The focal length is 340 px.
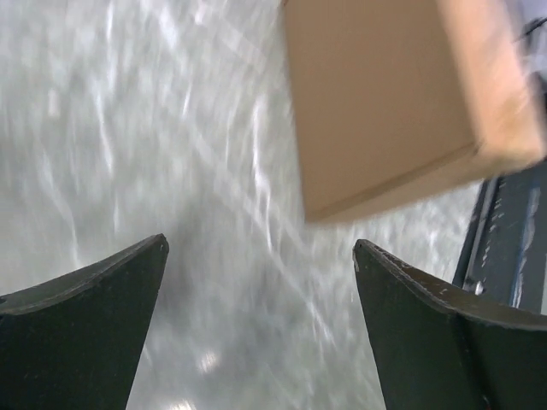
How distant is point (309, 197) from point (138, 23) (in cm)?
23.4

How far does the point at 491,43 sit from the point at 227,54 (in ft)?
0.79

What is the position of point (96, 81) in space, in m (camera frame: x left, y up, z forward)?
(0.151, 0.108, 0.284)

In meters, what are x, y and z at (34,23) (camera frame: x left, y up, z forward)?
(0.197, 0.153, 0.275)

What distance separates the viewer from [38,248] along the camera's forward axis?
236mm

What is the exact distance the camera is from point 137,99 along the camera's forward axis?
0.29 m

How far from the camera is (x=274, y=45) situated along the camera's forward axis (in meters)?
0.38

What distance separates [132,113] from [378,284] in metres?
0.26

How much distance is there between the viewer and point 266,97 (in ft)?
1.17

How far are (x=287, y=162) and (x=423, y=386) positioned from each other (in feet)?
0.92

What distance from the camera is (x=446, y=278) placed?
0.40 metres

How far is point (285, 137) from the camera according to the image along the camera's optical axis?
35.3 cm

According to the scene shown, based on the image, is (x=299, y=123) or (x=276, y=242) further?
(x=299, y=123)

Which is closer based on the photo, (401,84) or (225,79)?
(401,84)

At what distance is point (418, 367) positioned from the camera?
86 mm

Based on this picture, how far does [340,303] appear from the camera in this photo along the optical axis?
32.9cm

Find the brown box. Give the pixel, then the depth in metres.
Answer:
[389,102], 0.236 metres

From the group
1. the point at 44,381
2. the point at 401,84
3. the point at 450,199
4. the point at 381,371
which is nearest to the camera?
the point at 44,381
